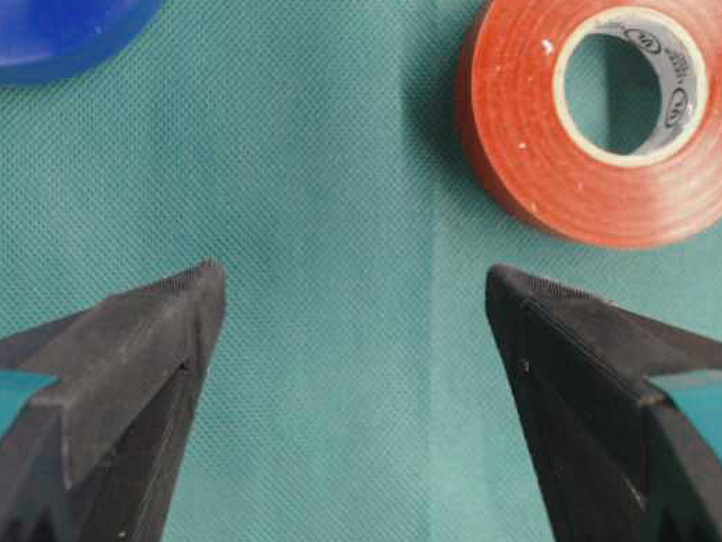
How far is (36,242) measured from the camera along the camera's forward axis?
0.672ft

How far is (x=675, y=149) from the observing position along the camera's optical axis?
205 mm

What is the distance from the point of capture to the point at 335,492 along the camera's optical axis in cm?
21.6

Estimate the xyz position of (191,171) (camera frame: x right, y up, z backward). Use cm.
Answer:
(-4.0, 2.4, -20.9)

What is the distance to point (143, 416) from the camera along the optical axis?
13.5cm

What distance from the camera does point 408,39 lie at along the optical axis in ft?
0.70

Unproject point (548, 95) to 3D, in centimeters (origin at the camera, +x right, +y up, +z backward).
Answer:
(4.2, 4.0, -20.0)

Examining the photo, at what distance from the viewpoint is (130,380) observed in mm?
111

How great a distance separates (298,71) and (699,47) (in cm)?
9.3

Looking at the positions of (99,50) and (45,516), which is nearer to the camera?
(45,516)

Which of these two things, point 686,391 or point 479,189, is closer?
point 686,391

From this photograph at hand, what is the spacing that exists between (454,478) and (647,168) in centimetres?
8.7

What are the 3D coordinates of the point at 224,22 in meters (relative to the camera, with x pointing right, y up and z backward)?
(-0.032, 0.059, -0.208)

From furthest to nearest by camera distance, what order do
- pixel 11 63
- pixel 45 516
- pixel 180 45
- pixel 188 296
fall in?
pixel 180 45, pixel 11 63, pixel 188 296, pixel 45 516

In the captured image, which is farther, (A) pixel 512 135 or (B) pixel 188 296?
(A) pixel 512 135

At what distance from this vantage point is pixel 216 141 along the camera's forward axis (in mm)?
209

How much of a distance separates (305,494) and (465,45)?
0.11m

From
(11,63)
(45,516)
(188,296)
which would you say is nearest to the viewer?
(45,516)

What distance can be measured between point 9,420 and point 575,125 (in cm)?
14.9

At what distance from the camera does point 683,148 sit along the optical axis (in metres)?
0.20

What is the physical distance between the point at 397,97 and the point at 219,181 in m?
0.05

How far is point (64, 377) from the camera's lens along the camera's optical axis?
0.321 feet

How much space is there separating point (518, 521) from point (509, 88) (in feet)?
0.35
